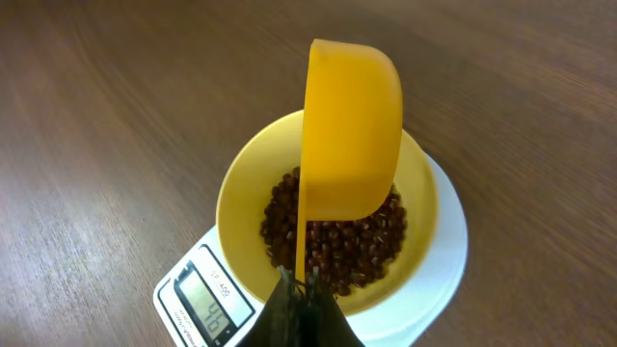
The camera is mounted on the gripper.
The forward distance from the fingertips along the gripper's pointing direction to the yellow scoop is 0.03 m.
The camera sees the bowl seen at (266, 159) at a depth of 0.20 m.
The TCP reaches the scale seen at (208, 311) after a tool-frame translation of 0.07 m to the left, 0.11 m down and 0.09 m forward.
The TCP, moving up or down in the tool frame to center on the yellow scoop, needs to go 0.04 m up.
